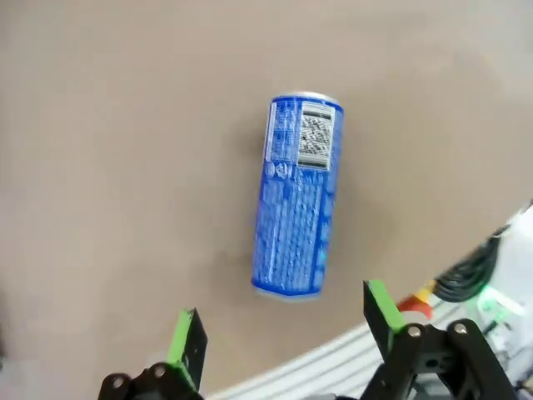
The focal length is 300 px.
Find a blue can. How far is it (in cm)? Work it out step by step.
Location: (297, 196)
Edges: (285, 296), (309, 93)
Span in the image = √((309 − 285)² + (296 − 93)²) = 204 px
Real span ≈ 13.1 cm
Depth = focal length × real span ÷ span in the image = 300 × 13.1 ÷ 204 = 19.3 cm
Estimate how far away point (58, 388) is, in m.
0.237
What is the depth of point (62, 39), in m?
0.201
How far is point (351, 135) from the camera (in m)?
0.233
